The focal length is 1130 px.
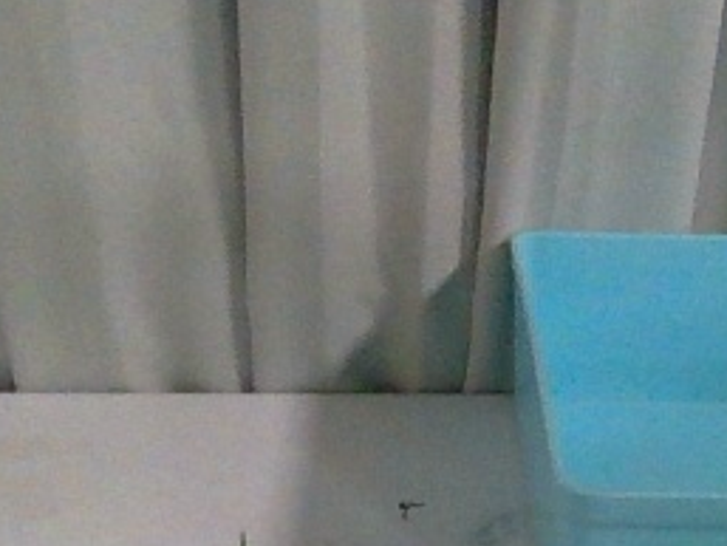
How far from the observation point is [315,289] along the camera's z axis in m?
0.610

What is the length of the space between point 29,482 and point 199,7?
247 mm

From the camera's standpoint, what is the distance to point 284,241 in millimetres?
594

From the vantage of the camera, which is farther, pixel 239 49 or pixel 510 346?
pixel 510 346

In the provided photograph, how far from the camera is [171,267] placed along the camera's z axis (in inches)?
23.91

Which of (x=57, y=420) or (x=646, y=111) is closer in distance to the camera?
(x=646, y=111)

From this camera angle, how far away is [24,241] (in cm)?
59.6

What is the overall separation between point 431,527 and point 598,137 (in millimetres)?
208

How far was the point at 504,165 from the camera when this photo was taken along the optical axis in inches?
22.43

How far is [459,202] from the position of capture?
58.6 cm

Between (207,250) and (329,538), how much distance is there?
171mm

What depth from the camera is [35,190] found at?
1.907ft

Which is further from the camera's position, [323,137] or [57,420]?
[57,420]

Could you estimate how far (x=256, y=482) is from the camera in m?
0.565

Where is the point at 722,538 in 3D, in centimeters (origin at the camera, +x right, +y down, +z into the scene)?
(12.7, 9.3, 38.6)

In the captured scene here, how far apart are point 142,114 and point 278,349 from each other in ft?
0.488

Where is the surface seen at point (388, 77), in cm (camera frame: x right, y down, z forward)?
(1.3, -9.2, 55.7)

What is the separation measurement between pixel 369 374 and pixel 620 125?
0.195 meters

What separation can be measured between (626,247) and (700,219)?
0.050 m

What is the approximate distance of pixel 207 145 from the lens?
1.886 ft

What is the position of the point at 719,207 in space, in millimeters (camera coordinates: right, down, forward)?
(190, -34, 604)
